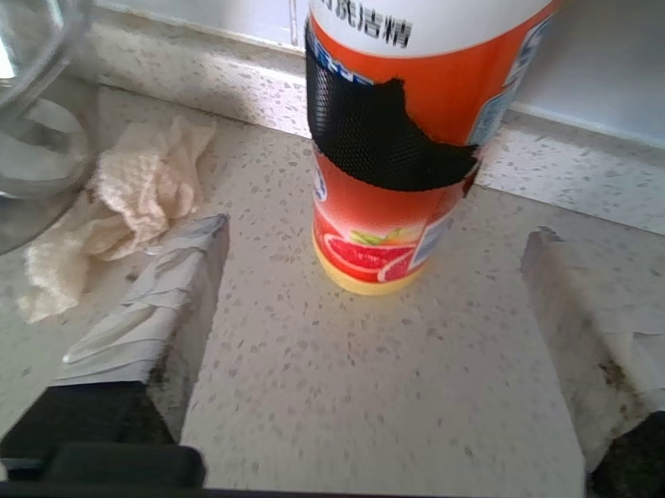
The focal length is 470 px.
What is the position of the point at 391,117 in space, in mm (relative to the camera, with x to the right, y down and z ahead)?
(14, -32, 115)

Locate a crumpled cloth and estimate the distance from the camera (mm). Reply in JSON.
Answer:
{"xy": [122, 200], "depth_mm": 210}

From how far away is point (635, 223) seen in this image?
0.763ft

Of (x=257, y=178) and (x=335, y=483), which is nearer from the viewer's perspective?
(x=335, y=483)

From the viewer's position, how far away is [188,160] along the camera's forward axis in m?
0.238

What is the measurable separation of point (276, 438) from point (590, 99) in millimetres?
188

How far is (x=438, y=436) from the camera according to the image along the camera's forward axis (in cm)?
18.6

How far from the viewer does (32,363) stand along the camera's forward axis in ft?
0.627

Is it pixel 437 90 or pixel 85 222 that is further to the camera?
pixel 85 222

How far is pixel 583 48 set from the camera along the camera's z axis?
0.584 ft

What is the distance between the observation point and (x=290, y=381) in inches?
7.61

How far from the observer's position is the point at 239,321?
0.204 metres

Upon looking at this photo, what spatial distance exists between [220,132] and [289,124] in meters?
0.041

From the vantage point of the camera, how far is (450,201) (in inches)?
5.95

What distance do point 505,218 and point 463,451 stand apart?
0.380 ft

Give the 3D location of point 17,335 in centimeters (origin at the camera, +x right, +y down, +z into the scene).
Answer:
(-13.5, 3.7, 19.6)

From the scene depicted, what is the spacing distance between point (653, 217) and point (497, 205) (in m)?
0.074

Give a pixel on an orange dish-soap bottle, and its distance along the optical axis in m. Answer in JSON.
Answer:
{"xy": [402, 170], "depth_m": 0.130}

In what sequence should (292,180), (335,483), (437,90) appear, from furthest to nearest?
(292,180) > (335,483) > (437,90)
